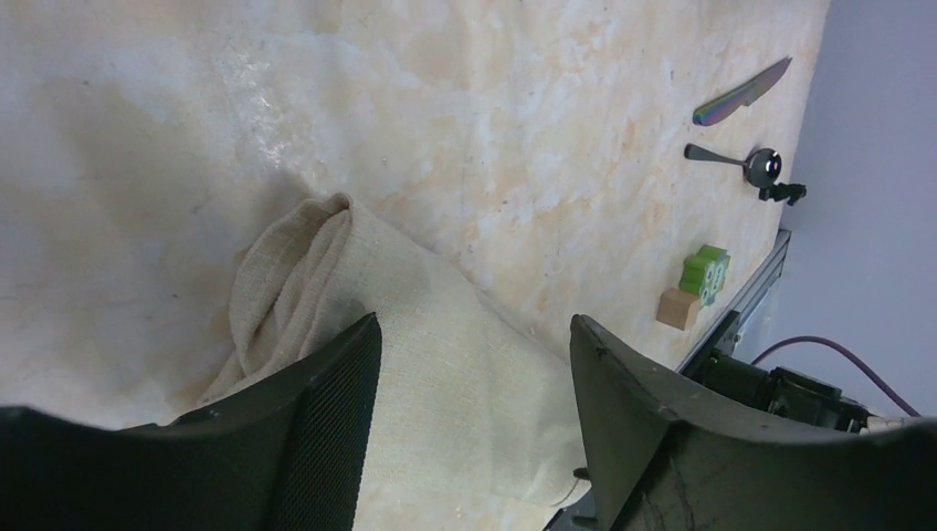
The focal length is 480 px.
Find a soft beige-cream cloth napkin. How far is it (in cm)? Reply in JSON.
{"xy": [476, 417], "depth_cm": 22.0}
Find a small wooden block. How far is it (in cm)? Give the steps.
Position in the image: (677, 310)
Opposite edges: (660, 303), (697, 315)
Size in pixels = √((697 - 660)² + (315 - 303)²) = 39 px
Physical size ≈ 3.1 cm
Depth = focal length × physical size / size in pixels = 480 × 3.1 / 39 = 38.2 cm
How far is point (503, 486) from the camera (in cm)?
26.1
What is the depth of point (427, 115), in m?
0.17
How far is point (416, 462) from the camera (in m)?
0.20
